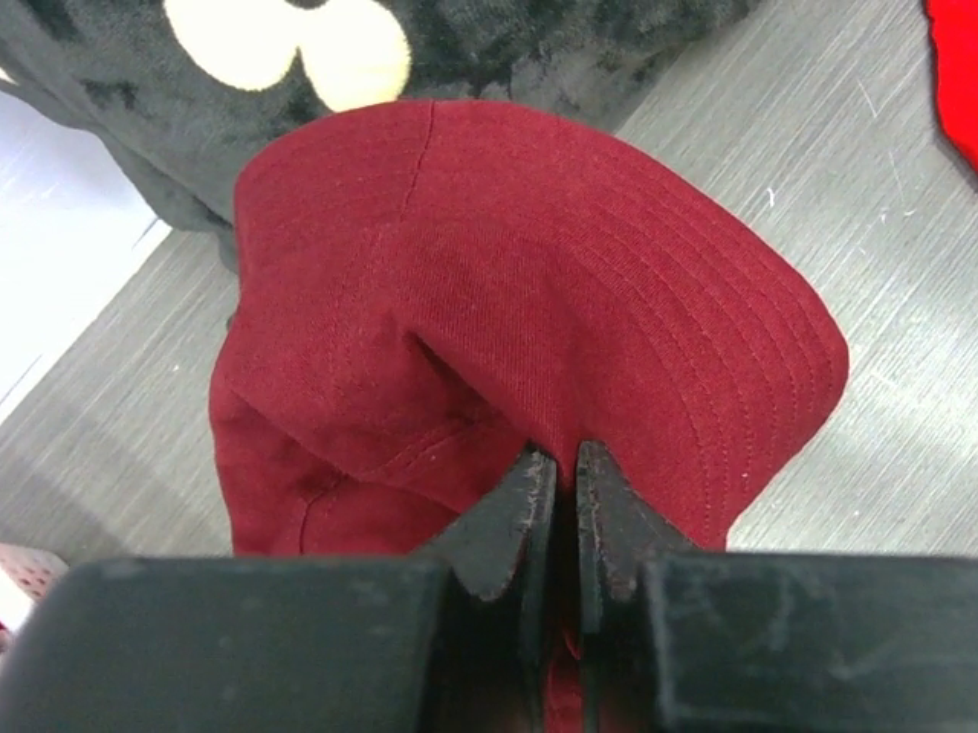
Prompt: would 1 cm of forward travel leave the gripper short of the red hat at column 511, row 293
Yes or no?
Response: yes

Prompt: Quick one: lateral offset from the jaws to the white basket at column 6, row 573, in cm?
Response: It comes to 29.4 cm to the left.

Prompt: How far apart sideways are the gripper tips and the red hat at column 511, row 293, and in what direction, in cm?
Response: Best guess: 1.1 cm to the left.

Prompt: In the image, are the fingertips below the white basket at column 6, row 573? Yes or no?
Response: No.

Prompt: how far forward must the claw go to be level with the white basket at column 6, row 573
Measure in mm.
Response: 57 mm from the fingertips.

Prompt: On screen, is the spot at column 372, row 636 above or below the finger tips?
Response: In the image, the spot at column 372, row 636 is below the finger tips.

